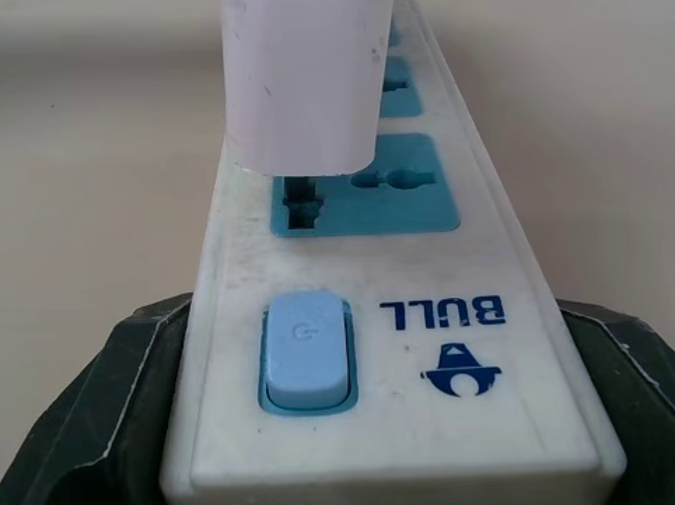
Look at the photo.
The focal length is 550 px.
Prompt: How far is the point at (249, 140) located from the power strip located at (371, 346)? If something is missing from the image, reply 'N/A'.
Response: Straight line: 3.3cm.

Prompt: Find the depth of the point at (423, 151).
Response: 11.0cm from the camera.

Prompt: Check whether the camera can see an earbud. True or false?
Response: false

